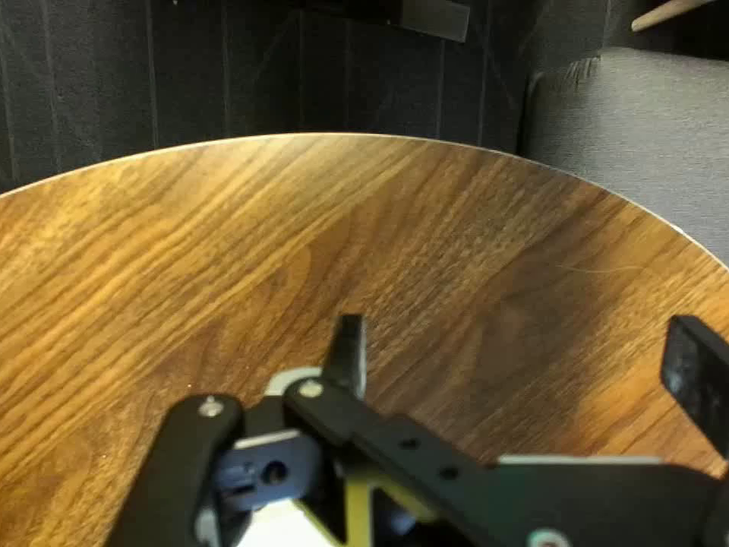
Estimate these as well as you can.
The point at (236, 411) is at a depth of 0.110 meters.
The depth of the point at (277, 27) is 1.115 meters.
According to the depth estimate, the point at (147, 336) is 0.268 meters from the camera.
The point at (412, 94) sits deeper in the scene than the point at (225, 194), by 0.920 meters.
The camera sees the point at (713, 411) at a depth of 0.128 meters.
